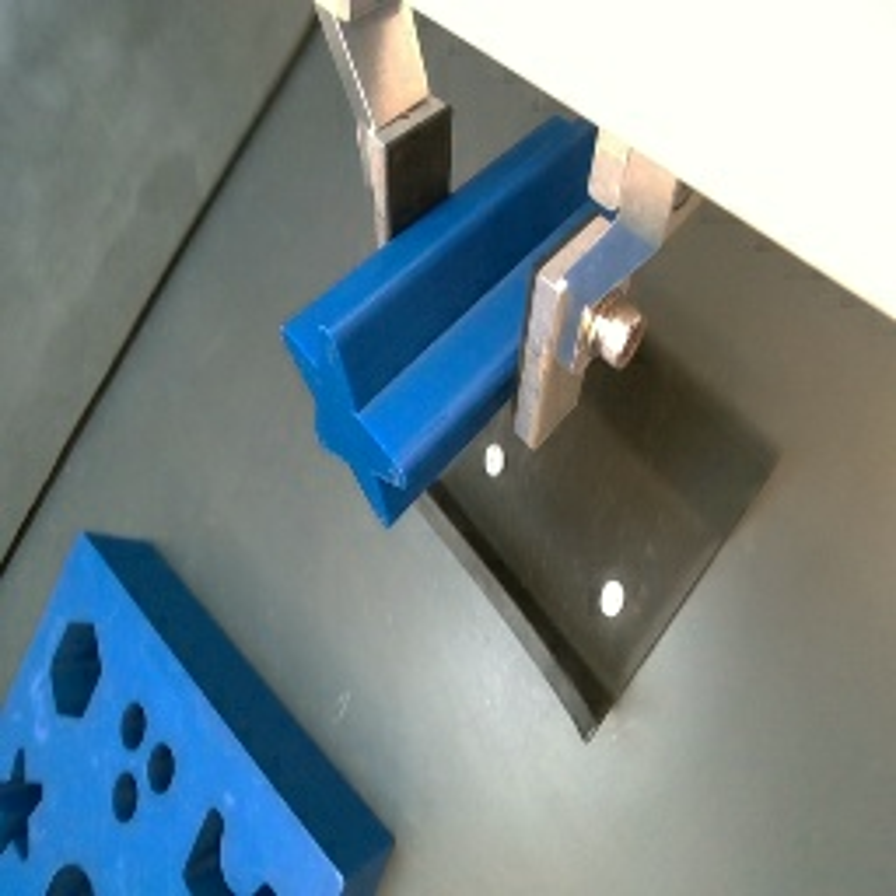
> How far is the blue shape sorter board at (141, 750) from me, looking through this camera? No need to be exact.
Its depth is about 285 mm.
